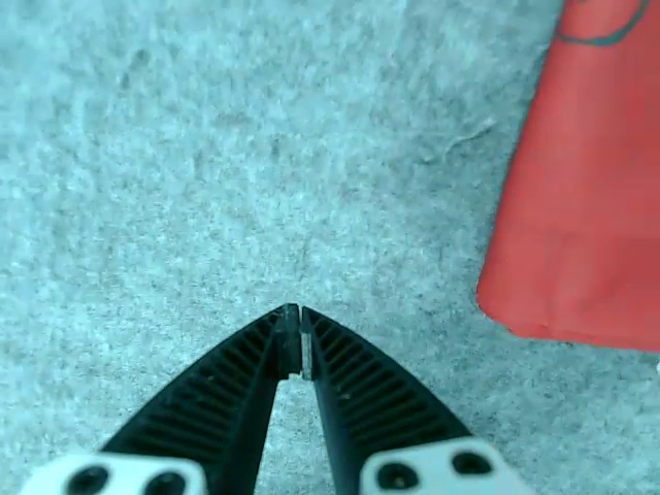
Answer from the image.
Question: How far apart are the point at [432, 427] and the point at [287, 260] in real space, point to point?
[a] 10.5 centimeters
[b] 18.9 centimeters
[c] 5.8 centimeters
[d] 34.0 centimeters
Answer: [a]

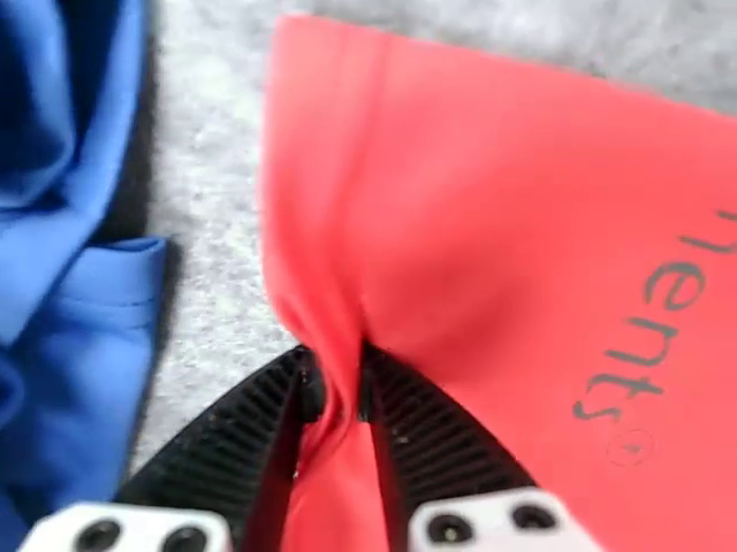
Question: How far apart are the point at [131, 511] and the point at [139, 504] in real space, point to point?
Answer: 0.6 centimeters.

